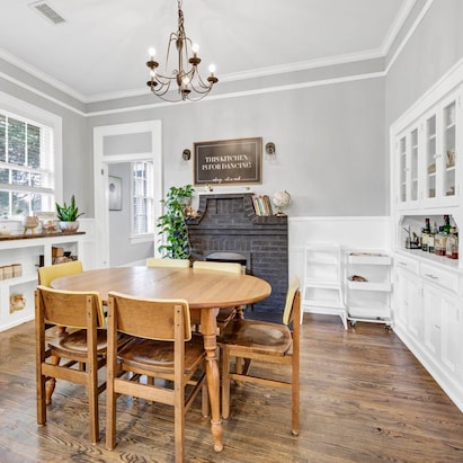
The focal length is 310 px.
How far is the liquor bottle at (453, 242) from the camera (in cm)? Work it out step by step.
Opposite edges: (452, 226), (452, 259)
True size: about 25.9 cm
Apparent size = 259 - 226 = 33 px
Depth = focal length * true size / apparent size = 310 * 25.9 / 33 = 243.3 cm
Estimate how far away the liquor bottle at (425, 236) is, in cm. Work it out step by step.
Opposite edges: (426, 217), (424, 251)
True size: about 31.8 cm
Apparent size = sqrt((426 - 424)^2 + (251 - 217)^2) = 34 px
Depth = focal length * true size / apparent size = 310 * 31.8 / 34 = 289.9 cm
